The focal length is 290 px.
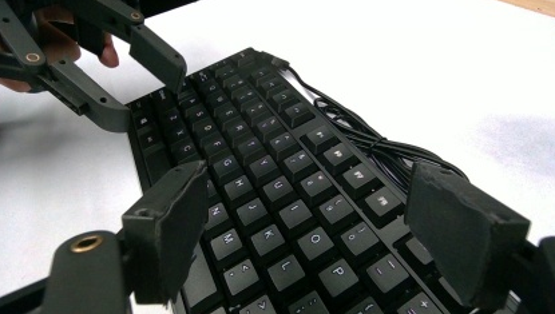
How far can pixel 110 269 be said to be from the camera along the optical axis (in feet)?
0.184

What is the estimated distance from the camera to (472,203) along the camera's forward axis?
0.069m

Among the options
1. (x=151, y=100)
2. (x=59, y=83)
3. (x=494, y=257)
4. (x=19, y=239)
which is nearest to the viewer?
(x=494, y=257)

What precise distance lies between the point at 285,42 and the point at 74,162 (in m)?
0.228

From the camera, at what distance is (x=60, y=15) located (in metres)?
0.204

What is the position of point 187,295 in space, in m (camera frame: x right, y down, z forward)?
(-0.042, 0.066, 0.137)

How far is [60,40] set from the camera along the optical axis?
20.7cm

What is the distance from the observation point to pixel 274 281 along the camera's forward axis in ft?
0.434

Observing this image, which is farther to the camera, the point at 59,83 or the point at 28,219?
the point at 28,219

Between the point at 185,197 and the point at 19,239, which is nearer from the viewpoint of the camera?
the point at 185,197

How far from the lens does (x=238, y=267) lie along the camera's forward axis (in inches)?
5.52

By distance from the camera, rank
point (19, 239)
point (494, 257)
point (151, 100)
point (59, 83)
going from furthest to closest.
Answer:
point (151, 100) > point (19, 239) > point (59, 83) > point (494, 257)

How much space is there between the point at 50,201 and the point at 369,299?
0.228 m

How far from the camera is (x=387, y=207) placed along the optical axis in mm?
145

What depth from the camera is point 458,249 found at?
0.073 meters

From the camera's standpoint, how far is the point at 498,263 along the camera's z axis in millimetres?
64

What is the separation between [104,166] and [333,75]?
0.205m

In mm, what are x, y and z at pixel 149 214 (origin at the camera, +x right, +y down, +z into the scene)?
(-29, 13, 66)

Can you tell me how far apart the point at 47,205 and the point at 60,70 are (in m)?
0.111

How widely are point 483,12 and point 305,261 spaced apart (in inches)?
12.34

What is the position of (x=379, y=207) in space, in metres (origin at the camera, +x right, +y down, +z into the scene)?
(0.051, 0.026, 0.146)

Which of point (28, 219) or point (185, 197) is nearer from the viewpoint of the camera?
point (185, 197)

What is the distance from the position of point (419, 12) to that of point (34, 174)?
39.5 cm
